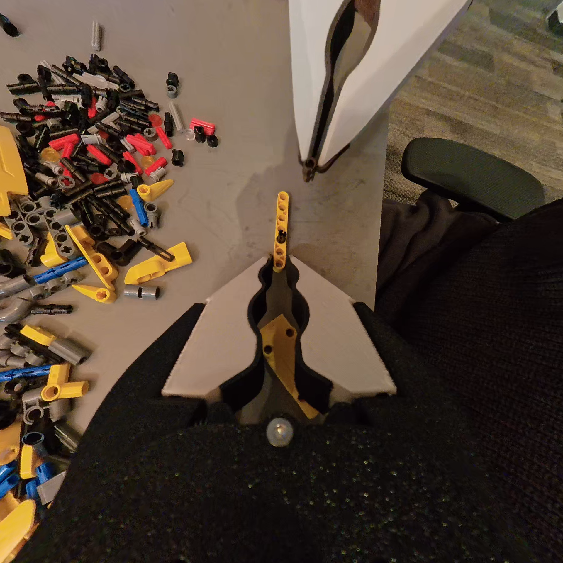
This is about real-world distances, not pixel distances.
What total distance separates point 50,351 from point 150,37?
232 millimetres

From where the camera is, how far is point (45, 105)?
0.14m

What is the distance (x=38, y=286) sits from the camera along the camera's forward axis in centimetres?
12.6

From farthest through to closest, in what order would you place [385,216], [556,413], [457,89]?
1. [457,89]
2. [385,216]
3. [556,413]

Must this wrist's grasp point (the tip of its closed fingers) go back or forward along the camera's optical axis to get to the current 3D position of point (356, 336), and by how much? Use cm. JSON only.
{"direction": "back", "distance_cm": 7.2}

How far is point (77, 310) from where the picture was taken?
0.420 ft

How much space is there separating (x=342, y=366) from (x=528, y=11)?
3287 millimetres

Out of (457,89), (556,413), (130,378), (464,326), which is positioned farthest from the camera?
(457,89)

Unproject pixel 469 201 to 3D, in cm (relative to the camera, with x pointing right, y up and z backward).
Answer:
(26.2, 11.2, -33.0)

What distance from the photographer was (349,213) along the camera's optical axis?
177 mm

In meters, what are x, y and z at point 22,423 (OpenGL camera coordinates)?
(-0.119, -0.065, -0.108)

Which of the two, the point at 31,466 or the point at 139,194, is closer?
the point at 31,466

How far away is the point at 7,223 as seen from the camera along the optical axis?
125mm

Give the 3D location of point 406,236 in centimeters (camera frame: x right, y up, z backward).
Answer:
(16.7, 6.1, -31.5)

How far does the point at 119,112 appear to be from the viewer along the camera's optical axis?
0.517ft

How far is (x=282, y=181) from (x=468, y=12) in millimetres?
2654

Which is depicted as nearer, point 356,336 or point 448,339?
point 356,336

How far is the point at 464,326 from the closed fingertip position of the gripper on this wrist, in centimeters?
16.5

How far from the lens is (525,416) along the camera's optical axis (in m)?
0.14

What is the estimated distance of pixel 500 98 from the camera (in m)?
1.47

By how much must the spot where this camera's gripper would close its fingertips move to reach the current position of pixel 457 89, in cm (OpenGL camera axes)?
(105.6, 113.9, -126.4)

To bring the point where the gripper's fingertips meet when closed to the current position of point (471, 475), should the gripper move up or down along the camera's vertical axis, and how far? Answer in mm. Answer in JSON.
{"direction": "down", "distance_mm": 55}

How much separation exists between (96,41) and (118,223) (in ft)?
0.47

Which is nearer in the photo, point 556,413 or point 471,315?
point 556,413

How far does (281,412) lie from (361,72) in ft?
0.52

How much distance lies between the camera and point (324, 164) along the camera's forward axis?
0.10m
